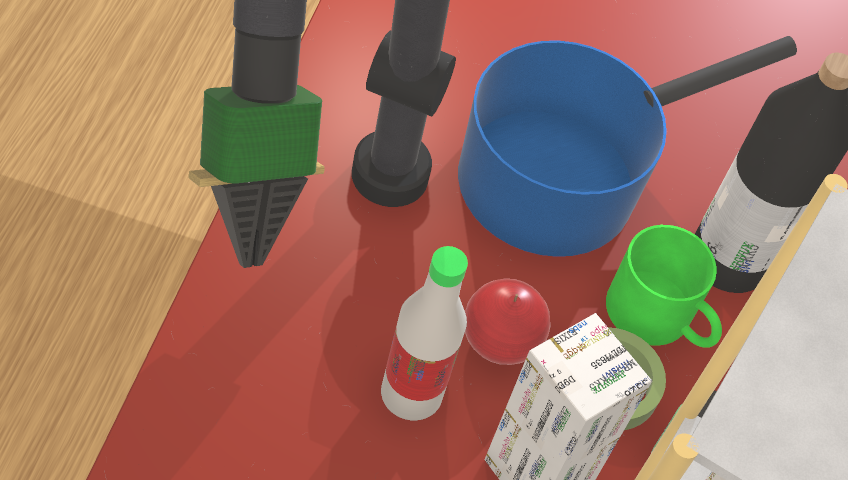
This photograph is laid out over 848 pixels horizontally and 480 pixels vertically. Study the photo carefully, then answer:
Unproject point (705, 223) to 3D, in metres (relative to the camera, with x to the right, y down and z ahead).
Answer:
(0.290, -0.017, 1.452)

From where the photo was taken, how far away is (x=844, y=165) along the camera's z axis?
1600mm

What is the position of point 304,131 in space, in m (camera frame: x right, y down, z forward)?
(-0.083, -0.075, 0.975)

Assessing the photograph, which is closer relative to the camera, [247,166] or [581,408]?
[247,166]

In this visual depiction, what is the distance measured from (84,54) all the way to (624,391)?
187.0cm

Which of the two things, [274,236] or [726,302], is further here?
[726,302]

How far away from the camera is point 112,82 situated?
8.937 ft

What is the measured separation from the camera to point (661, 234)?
4.642 ft

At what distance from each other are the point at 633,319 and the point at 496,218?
17.5 cm

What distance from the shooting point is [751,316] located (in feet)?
2.45

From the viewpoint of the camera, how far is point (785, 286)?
24.36 inches

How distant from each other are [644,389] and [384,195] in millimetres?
405

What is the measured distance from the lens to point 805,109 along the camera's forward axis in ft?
4.17

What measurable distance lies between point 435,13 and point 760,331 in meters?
0.69

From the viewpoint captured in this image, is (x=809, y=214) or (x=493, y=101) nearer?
(x=809, y=214)

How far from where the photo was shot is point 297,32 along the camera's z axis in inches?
37.21

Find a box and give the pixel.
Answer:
(568, 406)

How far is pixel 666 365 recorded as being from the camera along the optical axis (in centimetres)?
141.5
